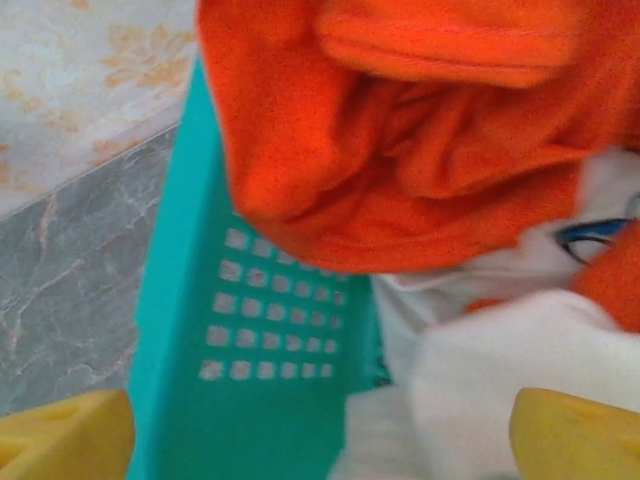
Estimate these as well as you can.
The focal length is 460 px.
In three-dimensional space, how far apart are the orange-red t-shirt at (433,110) and the basket wall at (256,429)?
Roughly 12.1 cm.
Depth-wise, how much farther is the basket wall at (256,429) than the white cloth at (504,394)?
Just about 3.2 cm.
Kindly provide the distance between the white cloth at (504,394) and the spot at (338,109).
Just about 9.8 cm.
Please tell me the depth of the orange-red t-shirt at (433,110) as seen from the camera.
It's about 14.6 cm away.
What distance is the spot at (338,109) from the camera at?
Roughly 15.0 cm from the viewpoint.
The spot at (226,265) from the spot at (616,293), distance?
Just about 12.0 cm.
Please tell me the depth of the spot at (616,293) as seen from the camera.
Around 13.8 cm.
Work out how far the spot at (290,272) is from the camera's viewpoint.
Somewhere near 17.5 cm.
